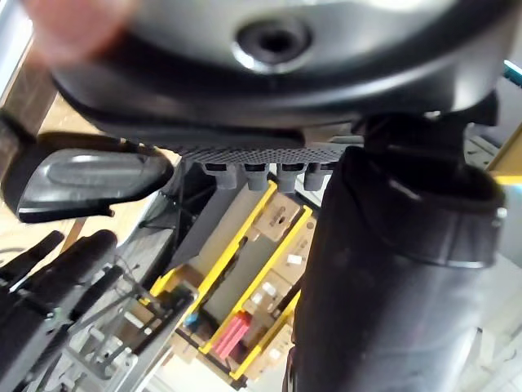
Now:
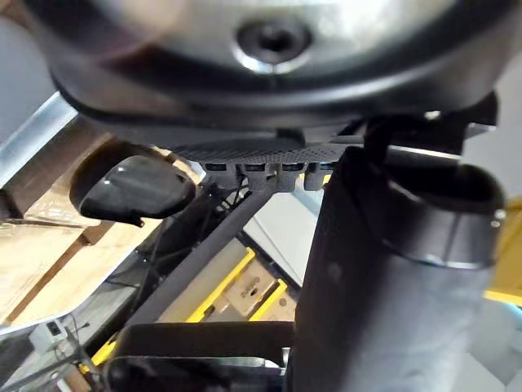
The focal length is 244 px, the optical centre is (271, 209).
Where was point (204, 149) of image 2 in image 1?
on the gripper
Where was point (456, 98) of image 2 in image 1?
on the gripper
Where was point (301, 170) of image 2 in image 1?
on the gripper
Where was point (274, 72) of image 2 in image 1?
moved
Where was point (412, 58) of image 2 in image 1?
on the gripper
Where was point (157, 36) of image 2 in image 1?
moved
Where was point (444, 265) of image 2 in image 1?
moved
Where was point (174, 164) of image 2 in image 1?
hidden
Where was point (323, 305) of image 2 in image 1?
on the gripper
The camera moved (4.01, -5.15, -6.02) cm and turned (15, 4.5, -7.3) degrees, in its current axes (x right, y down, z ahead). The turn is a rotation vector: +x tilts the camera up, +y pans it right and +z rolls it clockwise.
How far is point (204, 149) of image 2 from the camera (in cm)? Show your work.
Same point in image 1: it moves with the camera, so can't triangulate
Estimated depth ~ 6.7 cm
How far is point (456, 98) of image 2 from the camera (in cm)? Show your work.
Same point in image 1: it moves with the camera, so can't triangulate
Estimated depth ~ 4.5 cm
